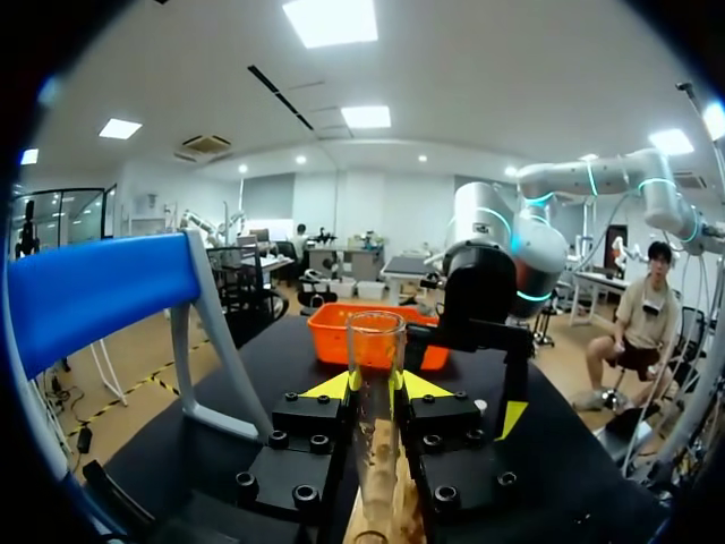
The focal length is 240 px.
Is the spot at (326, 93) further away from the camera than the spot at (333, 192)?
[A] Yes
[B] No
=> [B]
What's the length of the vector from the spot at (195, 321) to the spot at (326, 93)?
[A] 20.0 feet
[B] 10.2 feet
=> [B]
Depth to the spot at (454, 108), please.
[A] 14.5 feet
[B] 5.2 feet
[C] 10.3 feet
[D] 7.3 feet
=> [D]
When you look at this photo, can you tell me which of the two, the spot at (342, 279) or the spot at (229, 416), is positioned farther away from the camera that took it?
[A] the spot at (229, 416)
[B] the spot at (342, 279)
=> [B]
